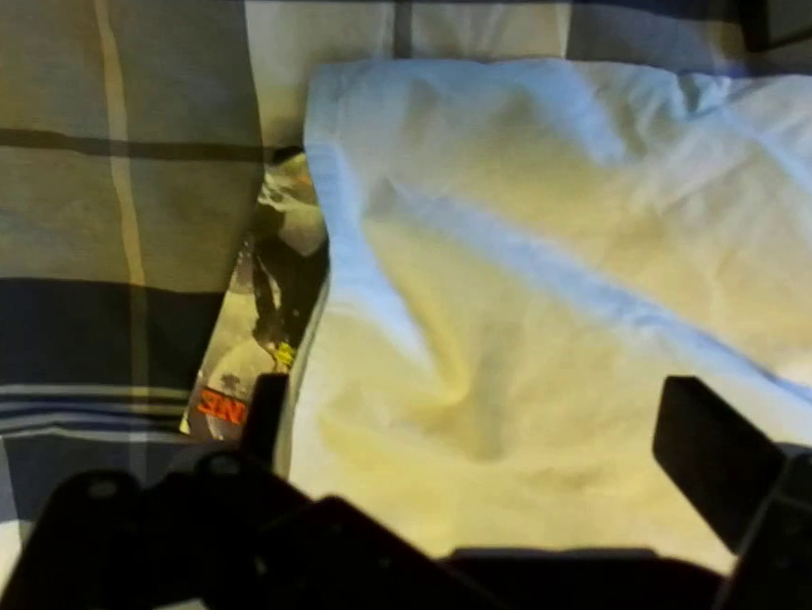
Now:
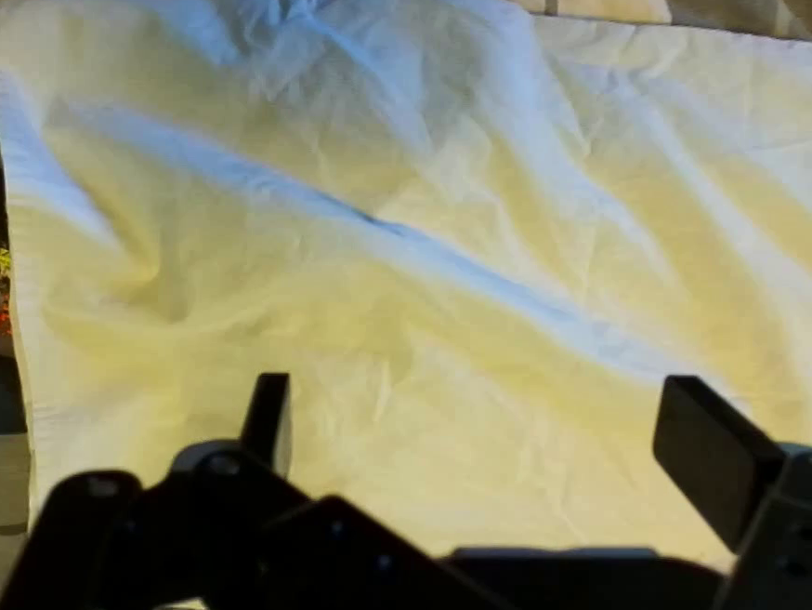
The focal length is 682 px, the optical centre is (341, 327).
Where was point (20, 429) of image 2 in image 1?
hidden
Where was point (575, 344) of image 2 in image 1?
out of view
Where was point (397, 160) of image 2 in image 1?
out of view
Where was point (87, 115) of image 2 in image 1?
[417, 206]
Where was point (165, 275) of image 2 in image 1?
[476, 404]
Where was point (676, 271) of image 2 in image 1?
out of view
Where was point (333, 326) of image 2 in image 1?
hidden
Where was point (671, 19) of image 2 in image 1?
out of view
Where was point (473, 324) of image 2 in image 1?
out of view
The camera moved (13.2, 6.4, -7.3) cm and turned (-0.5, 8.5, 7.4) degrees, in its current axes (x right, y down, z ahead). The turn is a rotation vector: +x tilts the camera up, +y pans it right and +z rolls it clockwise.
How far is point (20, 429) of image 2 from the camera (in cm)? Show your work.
Same point in image 1: hidden, so can't triangulate
Depth: about 46.7 cm
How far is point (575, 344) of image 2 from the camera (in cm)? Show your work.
Same point in image 1: out of view, so can't triangulate
Depth: about 43.3 cm
